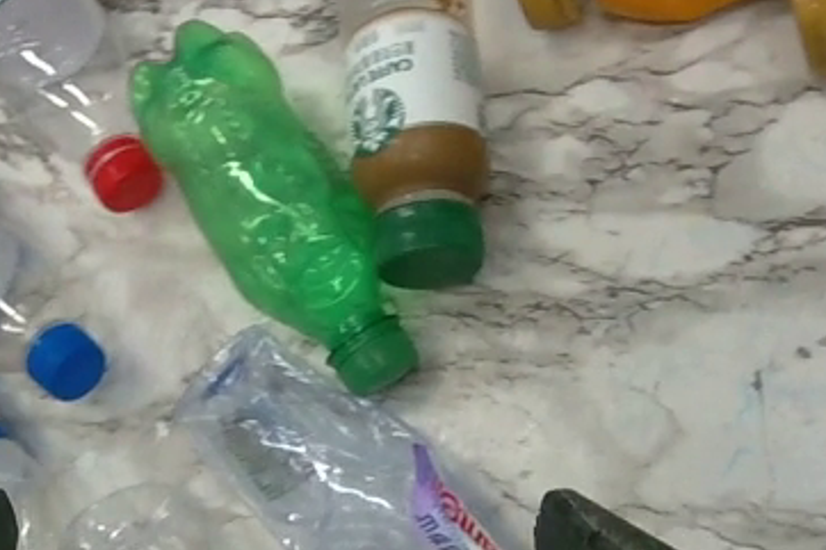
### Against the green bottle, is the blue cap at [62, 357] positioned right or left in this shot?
Left

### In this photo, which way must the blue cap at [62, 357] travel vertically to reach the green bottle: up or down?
Up

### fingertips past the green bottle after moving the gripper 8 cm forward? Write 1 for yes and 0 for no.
0

